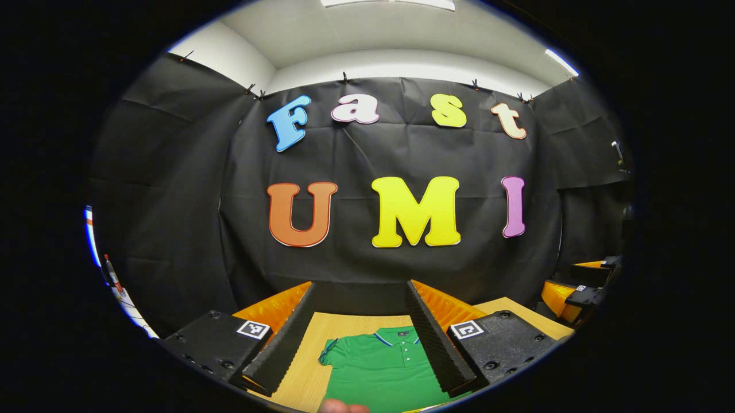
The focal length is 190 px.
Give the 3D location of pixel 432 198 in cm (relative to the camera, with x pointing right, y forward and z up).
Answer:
(26.5, 69.8, 5.3)

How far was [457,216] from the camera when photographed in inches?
26.59

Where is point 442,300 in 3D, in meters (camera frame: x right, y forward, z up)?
(0.054, 0.107, -0.073)

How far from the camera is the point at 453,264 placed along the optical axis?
2.090ft

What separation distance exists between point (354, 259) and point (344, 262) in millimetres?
40

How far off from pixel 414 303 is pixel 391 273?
1.897 feet

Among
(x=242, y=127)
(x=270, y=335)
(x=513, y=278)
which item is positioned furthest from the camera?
(x=242, y=127)

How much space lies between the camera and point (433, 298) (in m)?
0.112

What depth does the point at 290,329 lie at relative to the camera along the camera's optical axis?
76 millimetres

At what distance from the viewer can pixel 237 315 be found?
7.1cm

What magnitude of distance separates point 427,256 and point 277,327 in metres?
0.668

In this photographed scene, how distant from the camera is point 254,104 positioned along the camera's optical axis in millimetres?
849

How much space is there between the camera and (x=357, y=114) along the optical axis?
0.819 metres

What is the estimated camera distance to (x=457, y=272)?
2.062ft

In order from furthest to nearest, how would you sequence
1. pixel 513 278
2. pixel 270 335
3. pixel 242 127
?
1. pixel 242 127
2. pixel 513 278
3. pixel 270 335

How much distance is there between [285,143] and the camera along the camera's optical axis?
2.669ft

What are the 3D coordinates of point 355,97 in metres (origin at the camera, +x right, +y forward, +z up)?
(-0.061, 0.845, 0.709)

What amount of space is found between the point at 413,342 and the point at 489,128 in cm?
116.3

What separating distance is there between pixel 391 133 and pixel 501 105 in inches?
33.30

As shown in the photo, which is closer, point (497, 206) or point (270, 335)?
point (270, 335)

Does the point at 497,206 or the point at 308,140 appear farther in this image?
the point at 308,140

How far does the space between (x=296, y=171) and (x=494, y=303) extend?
44.86 inches

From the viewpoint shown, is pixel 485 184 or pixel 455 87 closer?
pixel 485 184
